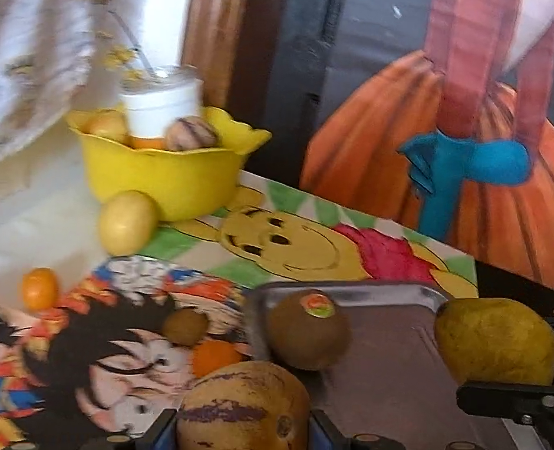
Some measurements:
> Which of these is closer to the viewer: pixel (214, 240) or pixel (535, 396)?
Pixel (535, 396), it seems.
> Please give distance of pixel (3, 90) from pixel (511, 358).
~16.7 inches
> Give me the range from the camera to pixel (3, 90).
Around 12.7 inches.
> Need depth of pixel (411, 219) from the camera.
I'd estimate 32.3 inches.
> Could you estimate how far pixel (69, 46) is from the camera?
It's about 15.7 inches away.
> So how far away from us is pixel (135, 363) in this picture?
Roughly 10.8 inches from the viewpoint.
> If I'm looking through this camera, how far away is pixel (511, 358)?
7.2 inches.
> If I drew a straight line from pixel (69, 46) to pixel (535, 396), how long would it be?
They're about 19.2 inches apart.
